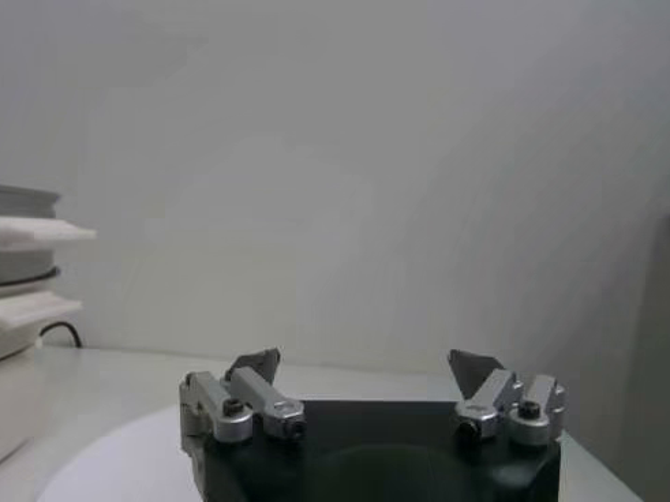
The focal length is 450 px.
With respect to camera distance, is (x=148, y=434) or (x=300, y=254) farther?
(x=300, y=254)

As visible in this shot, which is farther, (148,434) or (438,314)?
(438,314)

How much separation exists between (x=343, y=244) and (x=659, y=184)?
484mm

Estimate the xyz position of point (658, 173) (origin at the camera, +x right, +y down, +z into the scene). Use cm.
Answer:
(48.5, -11.5, 65.4)

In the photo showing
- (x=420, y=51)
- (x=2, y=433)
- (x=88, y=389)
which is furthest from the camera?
(x=420, y=51)

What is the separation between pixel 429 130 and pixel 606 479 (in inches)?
18.58

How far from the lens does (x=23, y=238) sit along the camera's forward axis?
0.300 meters

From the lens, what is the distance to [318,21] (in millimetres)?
640

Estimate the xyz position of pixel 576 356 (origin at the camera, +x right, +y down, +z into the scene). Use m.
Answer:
(0.373, 0.163, 0.678)

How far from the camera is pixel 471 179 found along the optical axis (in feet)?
2.146

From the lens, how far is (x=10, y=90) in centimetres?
66.0

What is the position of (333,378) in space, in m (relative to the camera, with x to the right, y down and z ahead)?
(-0.002, 0.178, 0.624)

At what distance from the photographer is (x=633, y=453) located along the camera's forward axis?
0.692 meters

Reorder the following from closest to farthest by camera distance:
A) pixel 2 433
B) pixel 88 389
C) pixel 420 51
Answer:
pixel 2 433
pixel 88 389
pixel 420 51

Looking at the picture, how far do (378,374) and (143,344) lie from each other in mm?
356

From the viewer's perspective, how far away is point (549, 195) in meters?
0.656

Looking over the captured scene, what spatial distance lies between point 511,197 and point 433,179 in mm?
119

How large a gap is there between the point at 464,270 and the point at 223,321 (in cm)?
37.0

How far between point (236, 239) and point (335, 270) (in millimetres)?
153

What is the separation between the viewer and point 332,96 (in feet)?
2.124

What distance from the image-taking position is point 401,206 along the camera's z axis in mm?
658

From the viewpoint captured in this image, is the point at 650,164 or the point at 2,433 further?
the point at 650,164

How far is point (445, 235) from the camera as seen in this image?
0.661m
